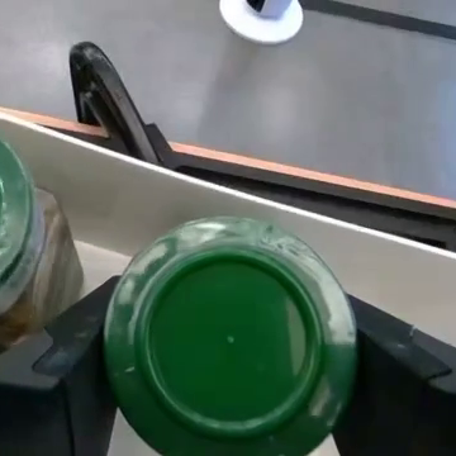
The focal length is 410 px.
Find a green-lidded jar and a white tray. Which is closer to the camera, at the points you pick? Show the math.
Green-lidded jar: at (229, 327), depth: about 7.1 cm
White tray: at (128, 200), depth: about 13.9 cm
Comparison: 7.1 < 13.9
Closer to the camera: green-lidded jar
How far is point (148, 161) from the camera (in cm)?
17.7
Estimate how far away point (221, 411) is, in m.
0.069
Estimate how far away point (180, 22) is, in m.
1.373
